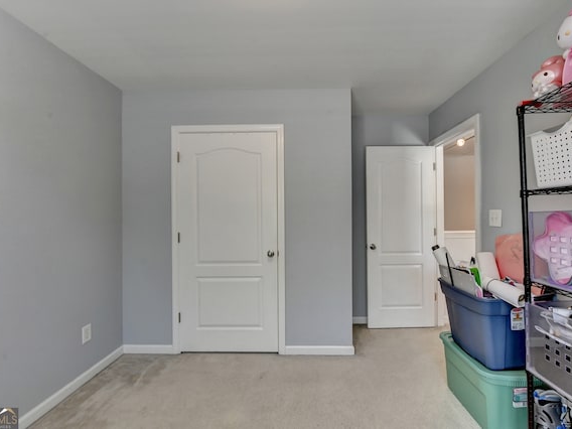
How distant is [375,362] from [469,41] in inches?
97.9

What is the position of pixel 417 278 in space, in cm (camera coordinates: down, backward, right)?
(70, -351, 143)

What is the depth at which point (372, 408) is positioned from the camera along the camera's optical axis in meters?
2.06

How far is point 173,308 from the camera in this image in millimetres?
2848

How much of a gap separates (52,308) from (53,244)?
0.42 meters

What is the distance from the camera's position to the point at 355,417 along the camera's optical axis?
6.46 feet

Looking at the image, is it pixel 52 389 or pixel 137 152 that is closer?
pixel 52 389

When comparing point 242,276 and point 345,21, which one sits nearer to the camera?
point 345,21

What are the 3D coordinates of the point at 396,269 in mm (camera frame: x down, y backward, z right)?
(600, -3518, 1203)

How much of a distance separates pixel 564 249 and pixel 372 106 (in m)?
2.33

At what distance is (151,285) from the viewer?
2.85m

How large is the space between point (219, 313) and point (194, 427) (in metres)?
1.08

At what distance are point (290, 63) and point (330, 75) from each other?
14.7 inches

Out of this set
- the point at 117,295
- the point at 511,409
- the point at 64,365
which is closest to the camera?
the point at 511,409

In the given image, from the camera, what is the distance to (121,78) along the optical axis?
8.41 feet

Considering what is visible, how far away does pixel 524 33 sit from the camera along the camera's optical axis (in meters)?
2.02

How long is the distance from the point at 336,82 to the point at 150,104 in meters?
1.67

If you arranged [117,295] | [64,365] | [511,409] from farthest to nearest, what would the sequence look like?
1. [117,295]
2. [64,365]
3. [511,409]

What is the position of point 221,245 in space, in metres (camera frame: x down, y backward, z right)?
(0.28, -2.87, -0.59)

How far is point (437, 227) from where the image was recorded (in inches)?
137

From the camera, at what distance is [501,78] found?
231cm

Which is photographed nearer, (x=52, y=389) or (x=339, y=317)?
(x=52, y=389)

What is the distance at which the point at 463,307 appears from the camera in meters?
2.01
